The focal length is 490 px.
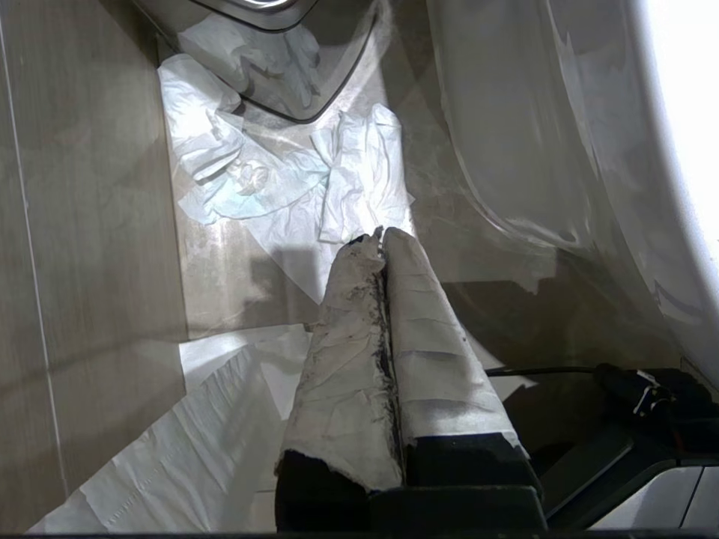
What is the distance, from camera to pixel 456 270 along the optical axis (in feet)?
1.950

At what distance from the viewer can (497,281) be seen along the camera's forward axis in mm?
593

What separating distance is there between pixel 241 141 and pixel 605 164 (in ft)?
1.376

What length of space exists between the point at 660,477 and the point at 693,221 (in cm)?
26.9

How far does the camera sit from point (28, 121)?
332 mm

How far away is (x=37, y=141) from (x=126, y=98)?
0.535 ft

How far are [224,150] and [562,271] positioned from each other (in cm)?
41.7

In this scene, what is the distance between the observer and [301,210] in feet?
1.910

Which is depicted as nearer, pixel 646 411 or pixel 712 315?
pixel 712 315

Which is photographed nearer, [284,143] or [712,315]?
[712,315]

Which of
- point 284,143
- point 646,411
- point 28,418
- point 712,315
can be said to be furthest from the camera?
point 284,143

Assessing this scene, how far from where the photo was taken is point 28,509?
0.978ft

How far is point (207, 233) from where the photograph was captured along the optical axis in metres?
0.588

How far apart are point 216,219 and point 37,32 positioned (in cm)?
27.1

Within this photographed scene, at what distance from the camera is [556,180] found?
53.2cm

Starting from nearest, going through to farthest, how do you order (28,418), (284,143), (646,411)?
1. (28,418)
2. (646,411)
3. (284,143)

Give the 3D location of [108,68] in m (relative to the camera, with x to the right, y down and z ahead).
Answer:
(-0.238, -0.191, 0.452)

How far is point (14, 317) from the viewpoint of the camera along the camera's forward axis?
11.87 inches

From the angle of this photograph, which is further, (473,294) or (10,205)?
(473,294)

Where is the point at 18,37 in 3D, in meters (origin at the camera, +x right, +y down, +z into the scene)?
(-0.238, -0.162, 0.328)

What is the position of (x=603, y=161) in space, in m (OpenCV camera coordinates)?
(0.112, -0.050, 0.234)

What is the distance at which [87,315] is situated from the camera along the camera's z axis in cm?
38.7

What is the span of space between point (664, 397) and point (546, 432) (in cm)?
15.1
